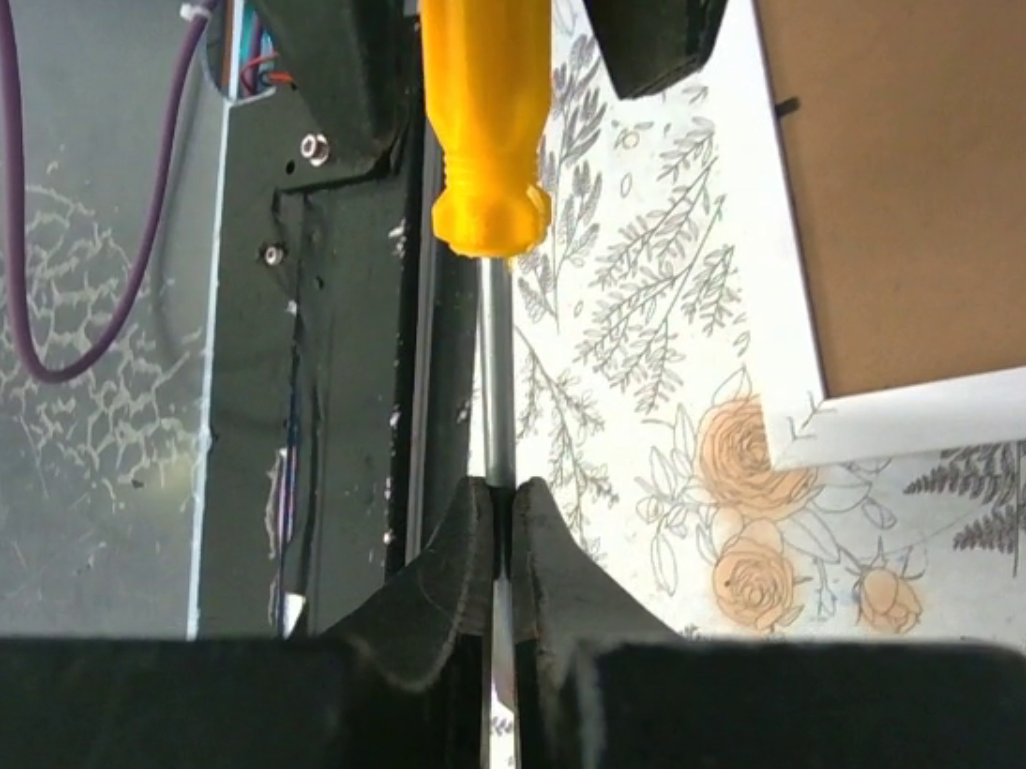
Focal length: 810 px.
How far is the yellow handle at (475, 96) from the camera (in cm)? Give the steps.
Physical size ~ 1.6 cm
Edge pixels: (426, 96), (550, 96)
Size in pixels = 550 - 426 = 124 px
Distance from the camera = focal length * physical size / size in pixels = 810 * 1.6 / 124 = 10.5 cm
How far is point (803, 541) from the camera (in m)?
0.252
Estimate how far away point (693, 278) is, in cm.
27.7
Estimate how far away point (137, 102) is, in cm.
46.3
